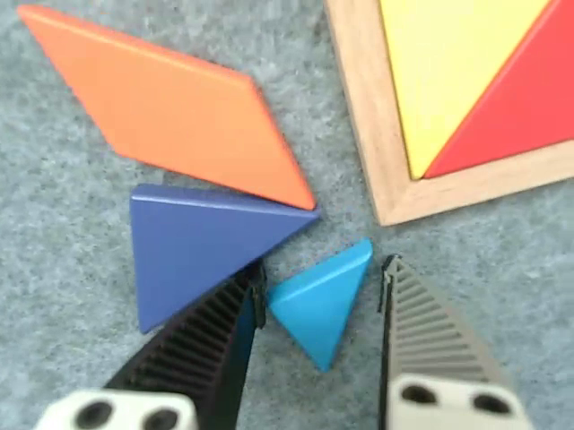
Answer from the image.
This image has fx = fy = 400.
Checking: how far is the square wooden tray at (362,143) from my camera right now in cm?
About 9.4 cm.
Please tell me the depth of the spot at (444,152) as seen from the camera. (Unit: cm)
About 9.4 cm.
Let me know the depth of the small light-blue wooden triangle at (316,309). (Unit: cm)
About 11.6 cm.
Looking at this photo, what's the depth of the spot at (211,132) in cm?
About 9.1 cm.
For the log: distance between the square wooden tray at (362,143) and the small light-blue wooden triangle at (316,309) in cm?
About 5.0 cm.
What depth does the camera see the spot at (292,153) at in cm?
About 10.4 cm.
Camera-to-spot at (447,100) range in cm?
About 8.8 cm.
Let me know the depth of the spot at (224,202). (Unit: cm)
About 10.0 cm.
